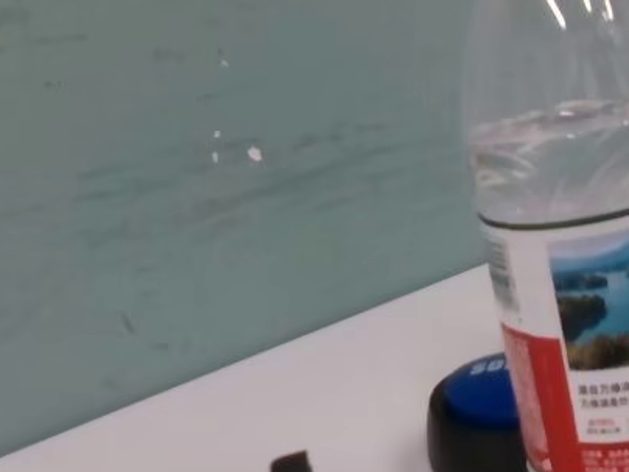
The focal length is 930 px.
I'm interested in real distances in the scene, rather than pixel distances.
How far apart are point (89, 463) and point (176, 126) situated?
0.653 feet

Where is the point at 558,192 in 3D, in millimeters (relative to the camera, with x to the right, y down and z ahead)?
(71, -13, 276)

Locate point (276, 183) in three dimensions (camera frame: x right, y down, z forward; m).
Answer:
(-0.024, -0.033, 0.590)

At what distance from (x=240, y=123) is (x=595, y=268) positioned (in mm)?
331

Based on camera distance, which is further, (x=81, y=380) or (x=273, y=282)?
(x=273, y=282)

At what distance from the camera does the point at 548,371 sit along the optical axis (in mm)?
294

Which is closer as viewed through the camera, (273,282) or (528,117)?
(528,117)

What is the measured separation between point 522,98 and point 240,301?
33.6 centimetres

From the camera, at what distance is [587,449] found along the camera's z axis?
0.30 m

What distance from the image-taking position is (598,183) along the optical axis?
0.27 metres

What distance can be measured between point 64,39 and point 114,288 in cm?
14.4

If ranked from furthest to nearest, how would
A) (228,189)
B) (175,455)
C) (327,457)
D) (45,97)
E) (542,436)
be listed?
(228,189) > (45,97) > (175,455) > (327,457) > (542,436)

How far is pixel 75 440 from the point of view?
521 millimetres

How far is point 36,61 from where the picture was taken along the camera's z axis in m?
0.51

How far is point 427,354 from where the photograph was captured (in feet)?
1.76

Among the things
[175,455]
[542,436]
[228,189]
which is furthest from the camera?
[228,189]

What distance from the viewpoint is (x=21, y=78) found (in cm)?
50.6

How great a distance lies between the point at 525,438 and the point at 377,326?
0.28 meters

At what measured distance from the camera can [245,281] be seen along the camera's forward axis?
587mm

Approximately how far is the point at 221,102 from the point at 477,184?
297mm

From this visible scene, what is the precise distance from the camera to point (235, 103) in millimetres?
570

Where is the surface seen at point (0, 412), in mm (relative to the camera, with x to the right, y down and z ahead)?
(-177, 99, 520)
